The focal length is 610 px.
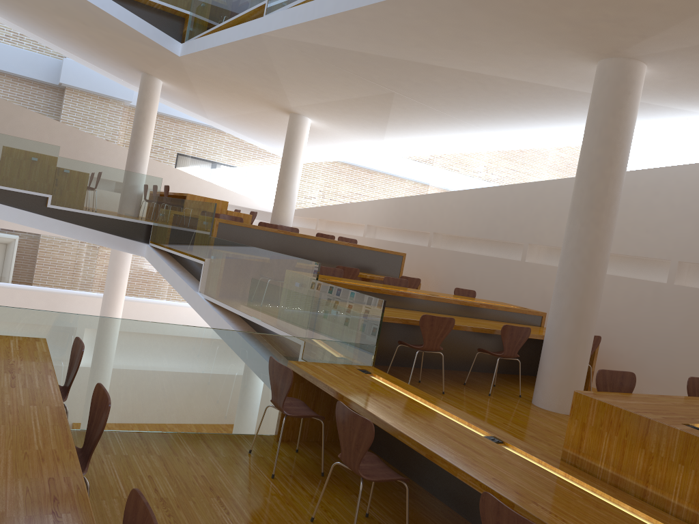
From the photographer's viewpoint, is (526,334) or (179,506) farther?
(526,334)

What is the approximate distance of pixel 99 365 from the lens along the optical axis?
13.2ft

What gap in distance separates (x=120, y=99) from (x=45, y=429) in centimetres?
1321

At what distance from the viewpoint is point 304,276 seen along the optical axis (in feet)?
19.6

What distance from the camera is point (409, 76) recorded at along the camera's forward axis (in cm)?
768

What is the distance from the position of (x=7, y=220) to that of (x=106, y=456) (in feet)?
22.5

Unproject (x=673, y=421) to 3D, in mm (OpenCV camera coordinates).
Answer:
(1543, 763, 2884)

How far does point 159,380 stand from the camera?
165 inches

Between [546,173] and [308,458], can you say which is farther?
[546,173]

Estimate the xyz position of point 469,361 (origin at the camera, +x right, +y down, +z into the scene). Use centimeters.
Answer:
(136, 113, 683)

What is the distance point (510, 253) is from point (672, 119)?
2.96 meters

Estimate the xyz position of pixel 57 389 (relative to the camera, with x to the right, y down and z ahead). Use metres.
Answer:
(-1.39, 0.61, 2.89)

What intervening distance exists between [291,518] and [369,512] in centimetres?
52

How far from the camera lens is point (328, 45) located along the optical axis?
287 inches

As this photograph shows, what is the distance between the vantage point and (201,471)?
371 cm

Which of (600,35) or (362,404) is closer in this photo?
(362,404)

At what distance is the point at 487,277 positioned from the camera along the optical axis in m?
9.15

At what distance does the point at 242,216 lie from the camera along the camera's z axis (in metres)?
11.2

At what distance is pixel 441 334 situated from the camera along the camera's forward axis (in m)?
5.35

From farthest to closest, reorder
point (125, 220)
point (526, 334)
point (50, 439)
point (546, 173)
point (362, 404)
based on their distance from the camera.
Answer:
point (125, 220) > point (546, 173) > point (526, 334) > point (362, 404) > point (50, 439)

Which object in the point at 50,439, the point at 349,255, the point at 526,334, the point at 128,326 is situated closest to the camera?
the point at 50,439

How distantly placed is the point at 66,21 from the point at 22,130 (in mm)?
3220

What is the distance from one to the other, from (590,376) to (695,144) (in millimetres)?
2866
